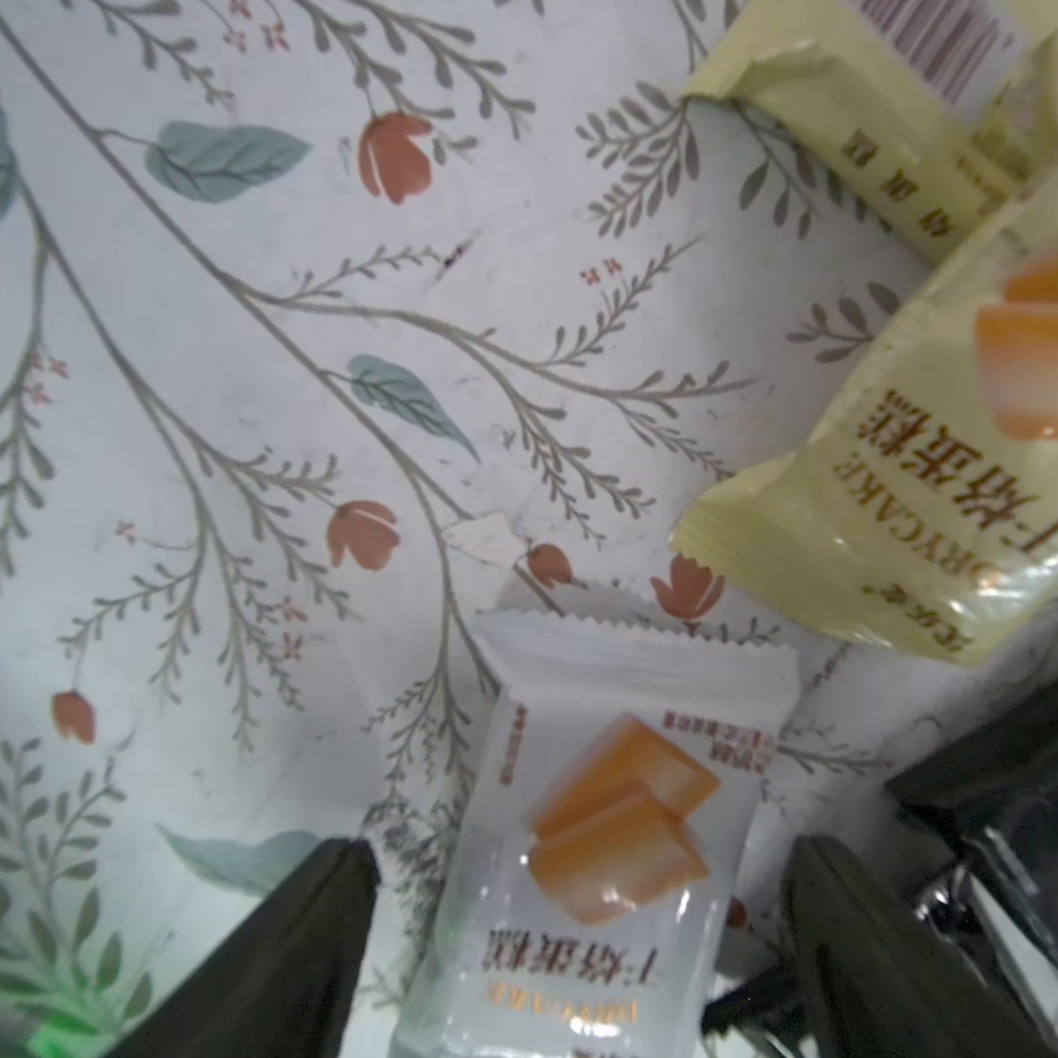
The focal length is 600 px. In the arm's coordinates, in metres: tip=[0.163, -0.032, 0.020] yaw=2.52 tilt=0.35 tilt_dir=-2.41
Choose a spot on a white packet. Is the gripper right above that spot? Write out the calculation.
White packet: pixel (543, 987)
Spot straight below the gripper: (594, 869)
Error right in the picture: about -0.008 m
Error up in the picture: about -0.017 m
Picture right, in the arm's axes = (cos(yaw), sin(yaw)) = (cos(2.52), sin(2.52)) = (-0.813, 0.582)
Picture up, in the arm's axes = (-sin(yaw), cos(yaw)) = (-0.582, -0.813)
Move = error right * picture right + error up * picture up = -0.008 * (-0.813, 0.582) + (-0.017) * (-0.582, -0.813) = (0.016, 0.009) m
New position = tip + move = (0.163, -0.032) + (0.016, 0.009) = (0.179, -0.023) m
Length of the move = sqrt(0.016^2 + 0.009^2) = 0.018 m
Lined up (within 0.02 m)? 0.018 < 0.02, so yes
